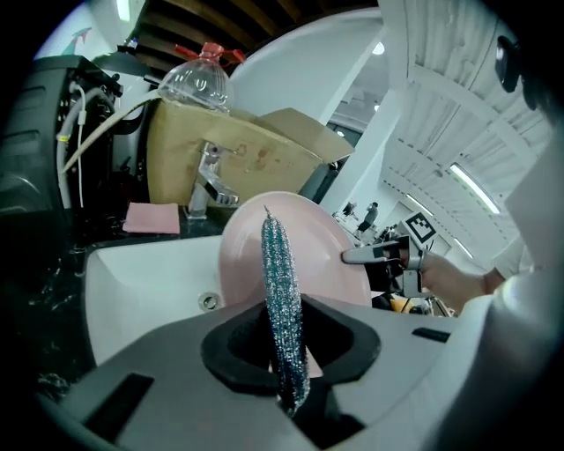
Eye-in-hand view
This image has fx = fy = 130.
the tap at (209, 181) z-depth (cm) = 21
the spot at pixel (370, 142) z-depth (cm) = 117
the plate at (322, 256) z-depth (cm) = 23
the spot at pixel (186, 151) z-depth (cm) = 22
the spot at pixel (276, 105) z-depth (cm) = 82
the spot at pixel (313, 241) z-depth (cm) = 23
